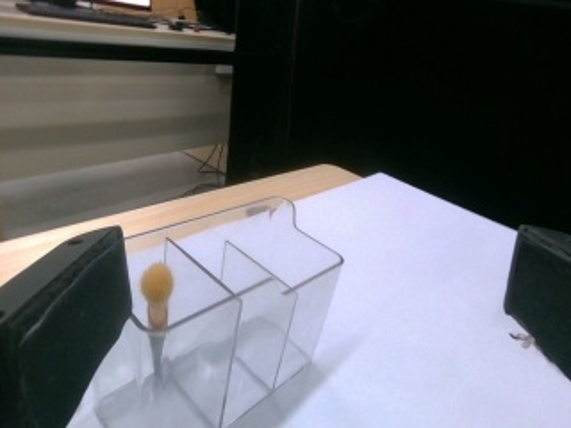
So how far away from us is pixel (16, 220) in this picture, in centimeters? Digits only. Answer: 142.6
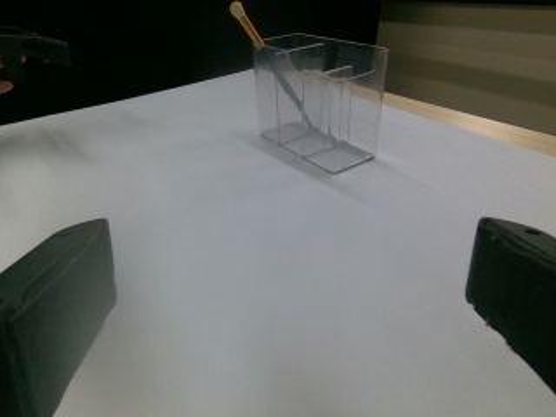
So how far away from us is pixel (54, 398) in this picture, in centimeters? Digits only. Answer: 6.0
